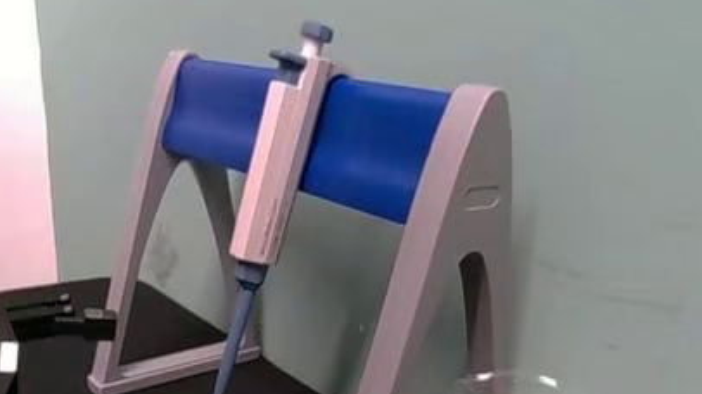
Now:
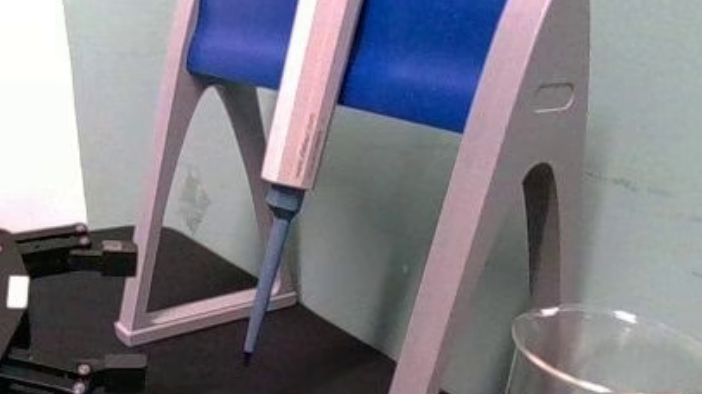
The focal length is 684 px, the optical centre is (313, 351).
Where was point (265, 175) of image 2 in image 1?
[233, 251]
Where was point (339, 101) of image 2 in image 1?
[300, 187]
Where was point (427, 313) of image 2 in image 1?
[375, 379]
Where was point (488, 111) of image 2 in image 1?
[427, 207]
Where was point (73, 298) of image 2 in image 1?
[51, 355]
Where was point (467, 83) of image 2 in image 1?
[409, 182]
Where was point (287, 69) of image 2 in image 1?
[255, 159]
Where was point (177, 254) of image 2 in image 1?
[148, 308]
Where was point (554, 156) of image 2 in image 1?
[483, 246]
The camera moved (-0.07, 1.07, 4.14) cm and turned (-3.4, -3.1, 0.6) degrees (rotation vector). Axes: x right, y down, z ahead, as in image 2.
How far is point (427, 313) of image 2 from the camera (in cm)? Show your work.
In image 1: (375, 379)
Lens distortion: small
Corrected for the turn = (375, 379) rotated by (3.4, 3.1, -0.6) degrees = (413, 338)
Parallax in y = 338 − 313 = 25 px
Pixels from centre = 338 − 351 = -13 px
Depth = (focal length × move down − pixels from centre × move ahead) ÷ parallax = (684 × 1.07 − (-13) × 4.14) ÷ 25 = (731.88 − (-53.82)) ÷ 25 = 785.7 ÷ 25 = 31.4 cm
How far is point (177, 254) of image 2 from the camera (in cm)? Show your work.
In image 1: (148, 308)
Lens distortion: small
Corrected for the turn = (148, 308) rotated by (3.4, 3.1, -0.6) degrees = (185, 269)
Parallax in y = 269 − 254 = 15 px
Pixels from centre = 269 − 351 = -82 px
Depth = (focal length × move down − pixels from centre × move ahead) ÷ parallax = (684 × 1.07 − (-82) × 4.14) ÷ 15 = (731.88 − (-339.48)) ÷ 15 = 1071.36 ÷ 15 = 71.4 cm
